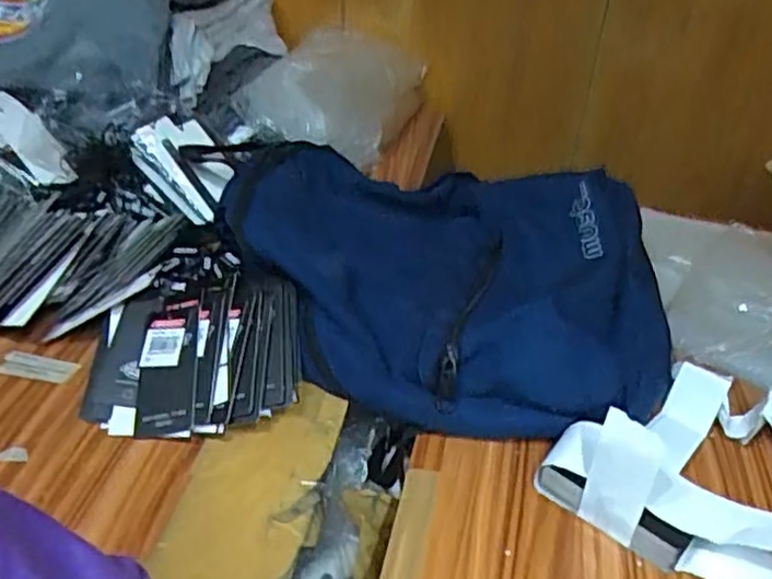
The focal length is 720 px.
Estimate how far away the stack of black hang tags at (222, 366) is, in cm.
59.2
